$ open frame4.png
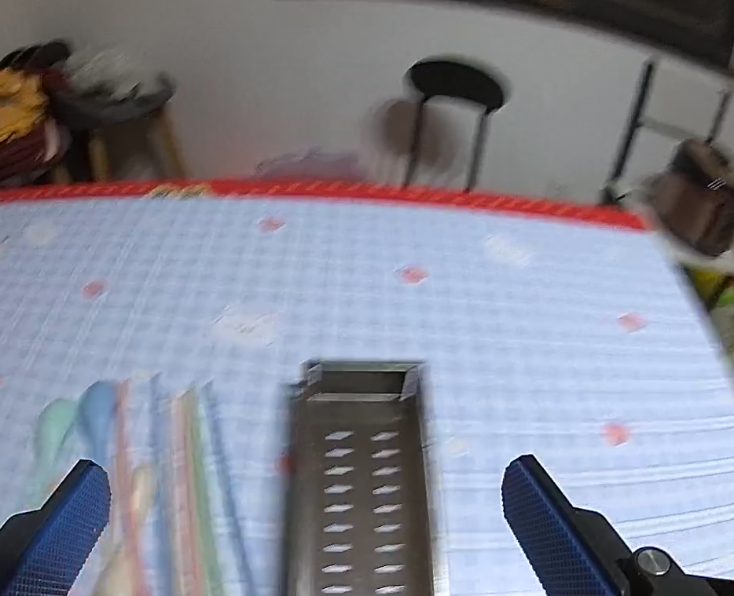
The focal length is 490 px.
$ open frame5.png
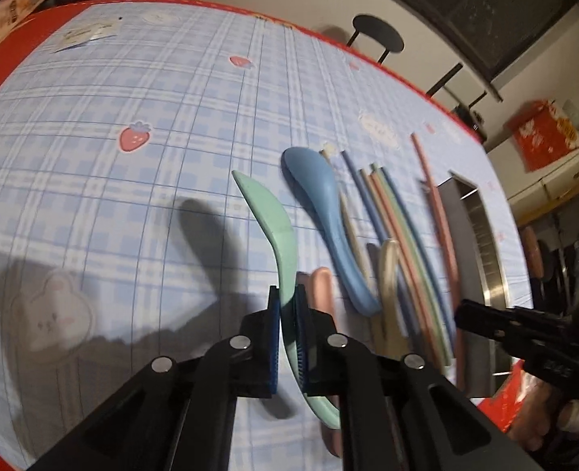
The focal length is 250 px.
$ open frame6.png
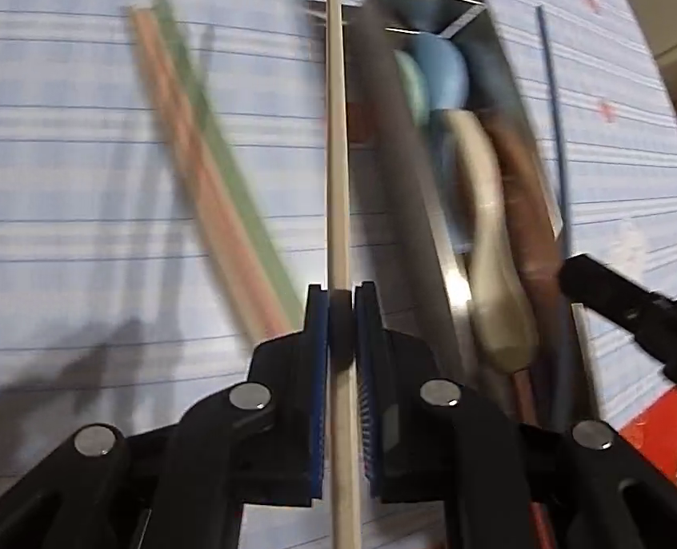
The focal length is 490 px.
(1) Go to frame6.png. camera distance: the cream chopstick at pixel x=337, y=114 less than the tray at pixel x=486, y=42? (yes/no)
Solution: yes
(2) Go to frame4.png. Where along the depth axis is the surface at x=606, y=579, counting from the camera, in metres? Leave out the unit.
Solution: 0.065
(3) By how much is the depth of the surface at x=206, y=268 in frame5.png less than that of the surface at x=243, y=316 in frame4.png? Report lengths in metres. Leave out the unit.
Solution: 0.326
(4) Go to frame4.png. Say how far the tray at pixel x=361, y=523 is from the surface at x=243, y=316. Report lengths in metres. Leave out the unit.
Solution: 0.236
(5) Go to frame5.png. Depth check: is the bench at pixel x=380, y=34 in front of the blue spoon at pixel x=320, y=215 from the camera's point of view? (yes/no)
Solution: no
